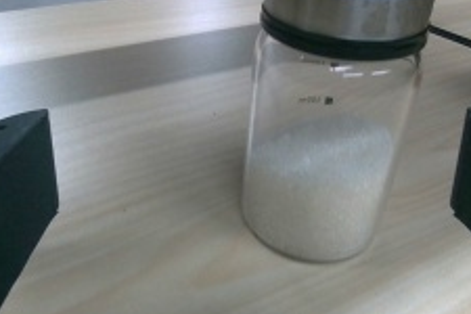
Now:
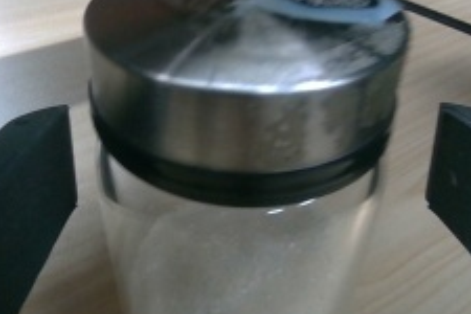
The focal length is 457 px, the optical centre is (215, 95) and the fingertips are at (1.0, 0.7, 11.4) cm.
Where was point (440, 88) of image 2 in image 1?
[459, 88]
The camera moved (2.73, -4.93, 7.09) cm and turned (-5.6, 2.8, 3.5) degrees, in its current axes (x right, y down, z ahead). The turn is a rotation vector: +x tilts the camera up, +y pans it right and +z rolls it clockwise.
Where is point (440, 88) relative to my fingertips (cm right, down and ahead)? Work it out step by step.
Match in image 1: (459, 88)
Lens distortion: small
Corrected for the turn = (459, 88) rotated by (5.6, -2.8, -3.5) degrees = (431, 30)
Shift in y = 30 − 88 = -58 px
Pixels from centre = 30 − 95 = -65 px
Depth = (focal length × move down − pixels from centre × move ahead) / shift = (457 × (-4.93) − (-65) × 7.09) / (-58) = (-2253.01 − (-460.85)) / (-58) = -1792.16 / (-58) = 30.9 cm
Right of the camera ≈ 15.4 cm
Down from the camera ≈ -0.5 cm
From the fingertips = (right, down, depth) − fingertips = (15.4, -0.5, 30.9) − (1.0, 0.7, 11.4) = (14.4, -1.2, 19.5) cm
Between the fingers? no
